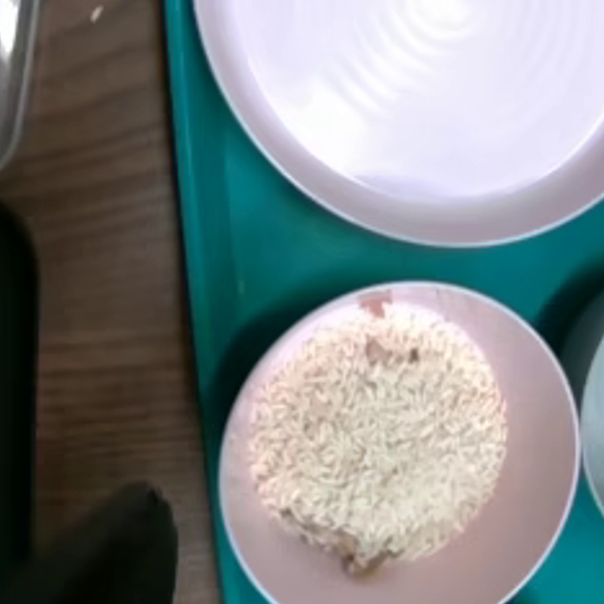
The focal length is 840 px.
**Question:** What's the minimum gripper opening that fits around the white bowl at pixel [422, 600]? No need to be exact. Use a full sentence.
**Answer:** The width across the white bowl at pixel [422, 600] works out to 12 cm.

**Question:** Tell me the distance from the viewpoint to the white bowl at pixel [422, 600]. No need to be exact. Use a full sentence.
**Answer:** The z-distance from the camera to the white bowl at pixel [422, 600] is 29 cm.

